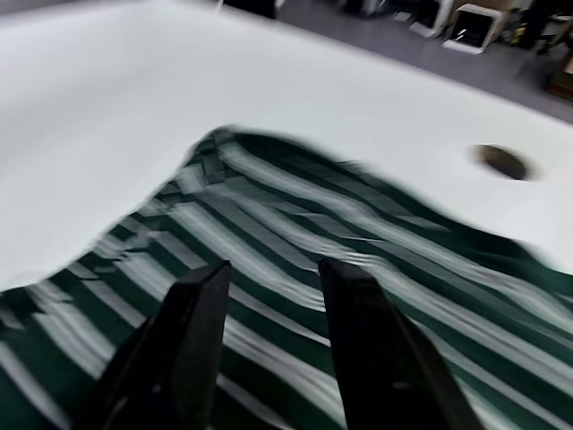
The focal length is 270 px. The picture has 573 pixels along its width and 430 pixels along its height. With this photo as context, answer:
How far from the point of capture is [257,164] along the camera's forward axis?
0.804 ft

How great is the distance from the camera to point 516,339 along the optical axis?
0.537 ft

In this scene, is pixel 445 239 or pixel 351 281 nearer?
pixel 351 281

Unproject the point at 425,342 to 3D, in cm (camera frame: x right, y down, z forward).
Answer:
(3.2, 2.4, 6.1)

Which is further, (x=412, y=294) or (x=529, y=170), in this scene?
(x=529, y=170)

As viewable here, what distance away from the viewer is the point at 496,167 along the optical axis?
0.28 m

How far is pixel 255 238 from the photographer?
7.67 inches

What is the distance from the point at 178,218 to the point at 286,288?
97mm

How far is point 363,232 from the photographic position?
20.6 centimetres

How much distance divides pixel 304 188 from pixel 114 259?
0.15m

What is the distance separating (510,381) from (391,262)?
9.0 cm

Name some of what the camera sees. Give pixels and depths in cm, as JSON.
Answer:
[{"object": "striped cloth", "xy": [394, 270], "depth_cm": 18.8}]

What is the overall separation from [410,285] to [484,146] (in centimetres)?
22.9

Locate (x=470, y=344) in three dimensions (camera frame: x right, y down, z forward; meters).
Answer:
(0.110, 0.065, 0.160)

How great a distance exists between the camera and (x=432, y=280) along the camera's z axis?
0.606 ft

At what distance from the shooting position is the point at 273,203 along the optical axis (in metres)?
0.22

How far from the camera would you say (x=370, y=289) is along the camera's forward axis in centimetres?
7.1

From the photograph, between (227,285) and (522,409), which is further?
(522,409)
